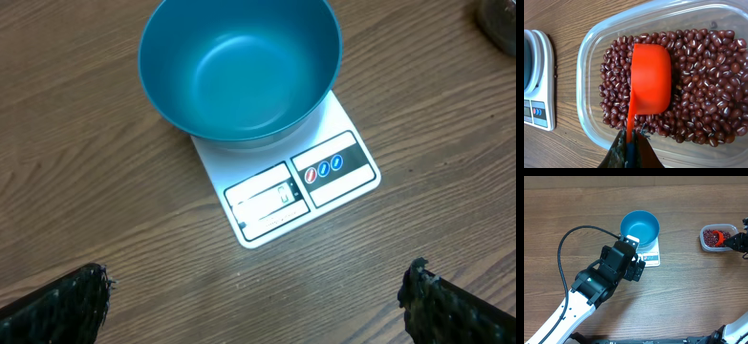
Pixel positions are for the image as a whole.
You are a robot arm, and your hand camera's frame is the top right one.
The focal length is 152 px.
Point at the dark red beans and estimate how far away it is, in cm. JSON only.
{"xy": [706, 70], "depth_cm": 12.0}
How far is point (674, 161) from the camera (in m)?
0.171
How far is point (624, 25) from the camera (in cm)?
12.9
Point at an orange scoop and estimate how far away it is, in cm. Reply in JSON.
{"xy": [650, 80], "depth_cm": 10.9}
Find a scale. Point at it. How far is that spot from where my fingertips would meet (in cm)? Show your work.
Where the fingertips would meet: pixel (634, 138), depth ~ 9.5 cm
Scale: pixel (535, 84), depth ~ 30.9 cm
Forward = object depth - fingertip depth = 30.9 - 9.5 = 21.4 cm
Right of the fingertips ~ -20.4 cm
Down from the fingertips ~ -3.3 cm
Total distance = sqrt(forward**2 + right**2 + down**2) = sqrt(21.4**2 + (-20.4)**2 + (-3.3)**2) = 29.7 cm
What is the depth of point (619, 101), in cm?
15.1
